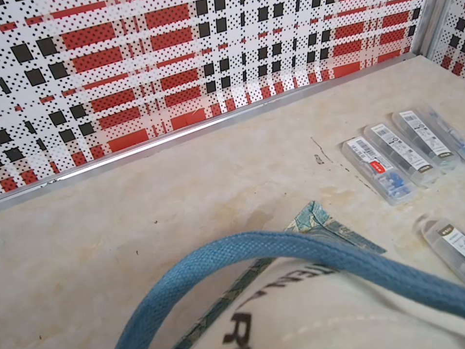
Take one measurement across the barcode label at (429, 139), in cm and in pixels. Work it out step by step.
True size ≈ 10.6 cm
Opposite edges: (404, 112), (446, 156)
Size in pixels = √((446 - 404)² + (156 - 112)²) = 61 px
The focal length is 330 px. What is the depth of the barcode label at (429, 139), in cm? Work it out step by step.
Depth = focal length · true size / size in pixels = 330 · 10.6 / 61 = 57.3 cm
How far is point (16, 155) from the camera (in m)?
0.520
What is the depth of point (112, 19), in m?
0.465
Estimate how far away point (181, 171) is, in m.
0.526
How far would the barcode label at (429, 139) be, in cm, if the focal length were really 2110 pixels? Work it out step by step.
Depth = focal length · true size / size in pixels = 2110 · 10.6 / 61 = 366.7 cm
